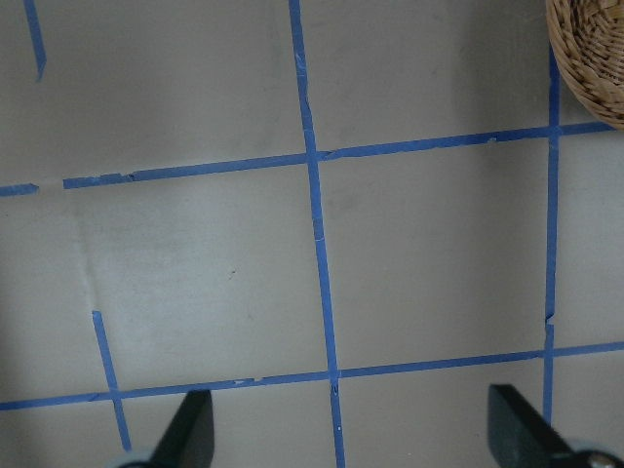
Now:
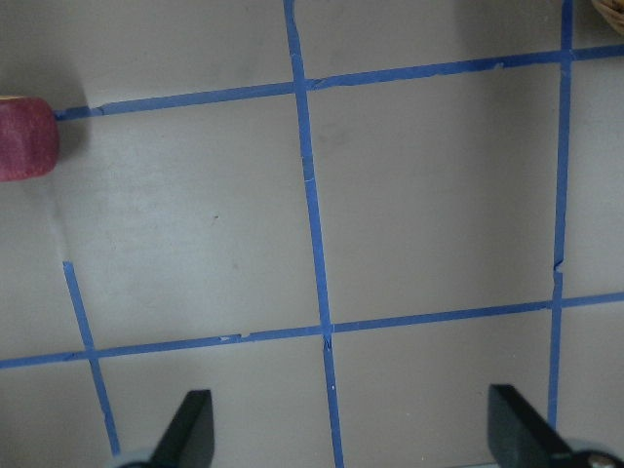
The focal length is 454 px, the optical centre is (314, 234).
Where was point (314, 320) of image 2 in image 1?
[322, 366]
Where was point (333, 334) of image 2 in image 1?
[340, 380]
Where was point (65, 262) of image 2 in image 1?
[94, 312]
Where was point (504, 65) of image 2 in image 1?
[497, 140]
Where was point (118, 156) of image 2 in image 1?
[146, 217]
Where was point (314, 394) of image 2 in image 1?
[321, 434]
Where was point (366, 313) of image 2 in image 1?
[370, 360]
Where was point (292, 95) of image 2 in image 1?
[305, 164]
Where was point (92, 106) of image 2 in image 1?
[123, 174]
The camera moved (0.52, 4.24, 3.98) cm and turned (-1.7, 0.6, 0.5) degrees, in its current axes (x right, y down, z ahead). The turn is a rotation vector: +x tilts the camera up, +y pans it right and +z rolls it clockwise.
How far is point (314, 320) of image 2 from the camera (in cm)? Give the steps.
In image 1: (322, 366)
Lens distortion: small
With the camera's turn undone = (322, 366) rotated by (1.7, -0.6, -0.5) degrees = (318, 351)
Shift in y = 351 - 320 = 31 px
Pixels from centre = 351 - 234 = 117 px
Depth = (focal length * move down - pixels from centre * move ahead) / shift = (454 * 4.24 - 117 * 3.98) / 31 = (1924.96 - 465.66) / 31 = 1459.3 / 31 = 47.1 cm
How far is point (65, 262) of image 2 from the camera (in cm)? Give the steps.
In image 1: (94, 312)
Lens distortion: small
With the camera's turn undone = (94, 312) rotated by (1.7, -0.6, -0.5) degrees = (90, 300)
Shift in y = 300 - 262 = 38 px
Pixels from centre = 300 - 234 = 66 px
Depth = (focal length * move down - pixels from centre * move ahead) / shift = (454 * 4.24 - 66 * 3.98) / 38 = (1924.96 - 262.68) / 38 = 1662.28 / 38 = 43.7 cm
